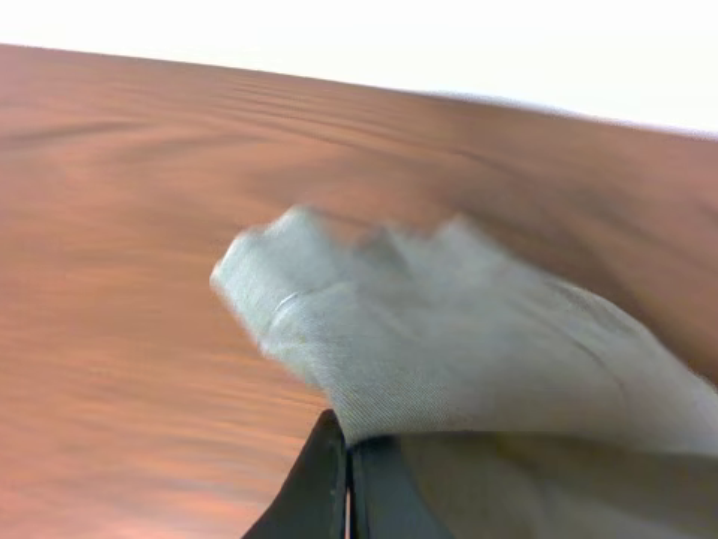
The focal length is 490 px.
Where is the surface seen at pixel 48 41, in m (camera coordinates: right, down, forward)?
(-0.252, -0.185, 0.384)

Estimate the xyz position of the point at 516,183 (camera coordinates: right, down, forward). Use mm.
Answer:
(110, -60, 341)

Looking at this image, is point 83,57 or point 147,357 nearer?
point 147,357

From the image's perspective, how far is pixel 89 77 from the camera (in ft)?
1.236

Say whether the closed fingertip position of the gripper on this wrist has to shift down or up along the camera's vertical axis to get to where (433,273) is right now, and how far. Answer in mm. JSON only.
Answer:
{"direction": "up", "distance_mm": 32}

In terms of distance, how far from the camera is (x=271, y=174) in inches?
13.47

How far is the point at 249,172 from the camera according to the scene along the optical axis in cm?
34.2

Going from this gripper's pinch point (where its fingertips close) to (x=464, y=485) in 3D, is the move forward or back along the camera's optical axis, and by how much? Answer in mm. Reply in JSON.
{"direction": "forward", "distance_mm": 172}

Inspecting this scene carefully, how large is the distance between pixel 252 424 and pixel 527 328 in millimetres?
173

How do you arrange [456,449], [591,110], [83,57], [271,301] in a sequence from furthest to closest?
1. [83,57]
2. [591,110]
3. [271,301]
4. [456,449]

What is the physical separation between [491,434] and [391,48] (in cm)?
25.8

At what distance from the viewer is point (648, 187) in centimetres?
34.0

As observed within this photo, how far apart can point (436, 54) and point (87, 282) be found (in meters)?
0.277

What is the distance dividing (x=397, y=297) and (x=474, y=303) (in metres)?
0.049

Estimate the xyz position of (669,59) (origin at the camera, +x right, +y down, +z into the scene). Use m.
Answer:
(0.190, -0.129, 0.297)

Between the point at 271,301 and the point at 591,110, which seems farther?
the point at 591,110

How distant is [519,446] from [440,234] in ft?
0.452

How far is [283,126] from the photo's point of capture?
1.176ft

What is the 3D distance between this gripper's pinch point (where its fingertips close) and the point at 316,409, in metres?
0.192

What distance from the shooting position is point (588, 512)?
26.2 cm

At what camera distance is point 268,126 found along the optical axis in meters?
0.358

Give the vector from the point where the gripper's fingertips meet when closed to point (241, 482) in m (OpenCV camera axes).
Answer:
(-0.062, 0.082, 0.169)

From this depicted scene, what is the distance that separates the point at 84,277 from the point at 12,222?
72 mm

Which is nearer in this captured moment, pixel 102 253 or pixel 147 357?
pixel 147 357

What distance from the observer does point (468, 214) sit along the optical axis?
0.331 m

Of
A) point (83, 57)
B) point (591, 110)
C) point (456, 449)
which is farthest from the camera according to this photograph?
point (83, 57)

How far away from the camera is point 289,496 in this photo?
62 millimetres
